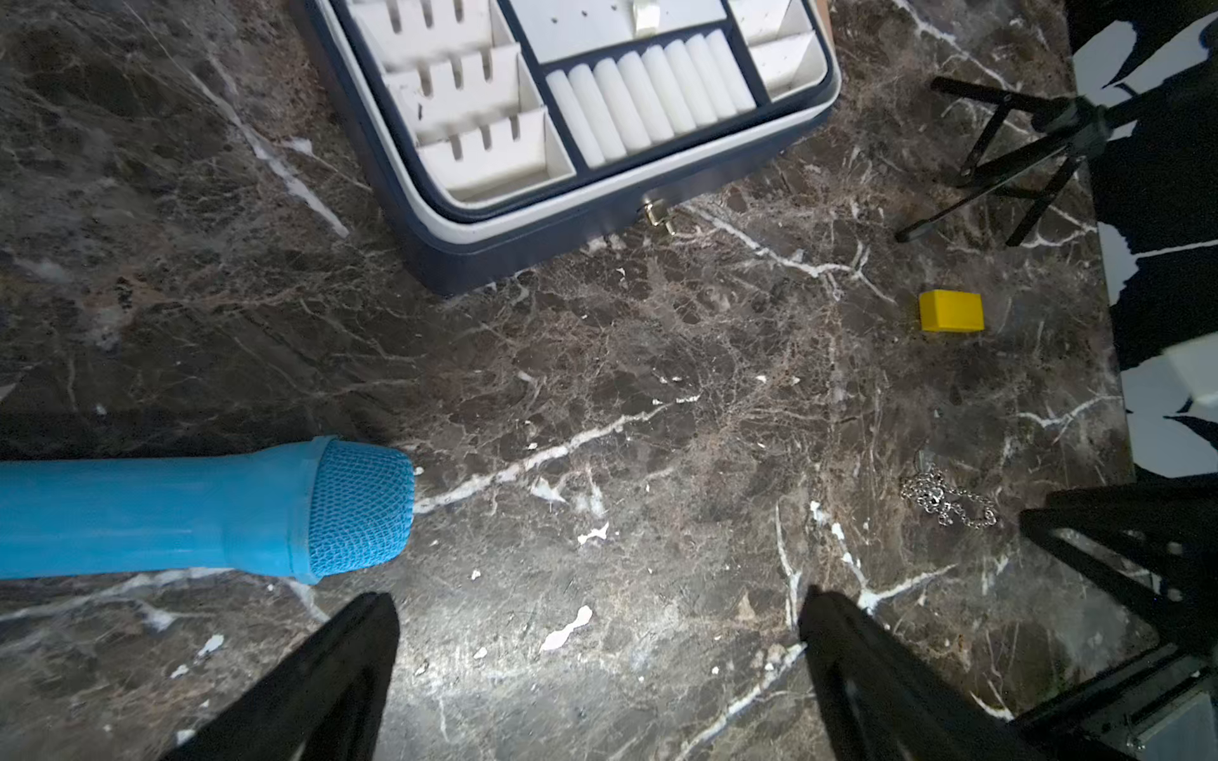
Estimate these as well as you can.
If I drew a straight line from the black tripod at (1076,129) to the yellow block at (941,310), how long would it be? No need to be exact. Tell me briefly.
Roughly 13 cm in a straight line.
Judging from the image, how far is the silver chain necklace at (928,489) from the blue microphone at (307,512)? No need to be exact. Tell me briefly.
Approximately 40 cm.
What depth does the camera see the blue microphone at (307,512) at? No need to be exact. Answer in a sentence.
The camera is 14 cm from the blue microphone at (307,512).
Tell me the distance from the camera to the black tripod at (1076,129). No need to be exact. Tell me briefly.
Roughly 29 cm.
